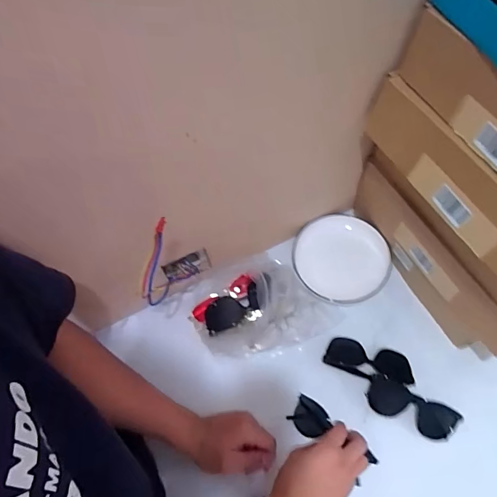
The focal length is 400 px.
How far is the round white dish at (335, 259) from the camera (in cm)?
72.1
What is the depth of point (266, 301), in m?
0.611
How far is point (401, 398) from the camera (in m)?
0.602
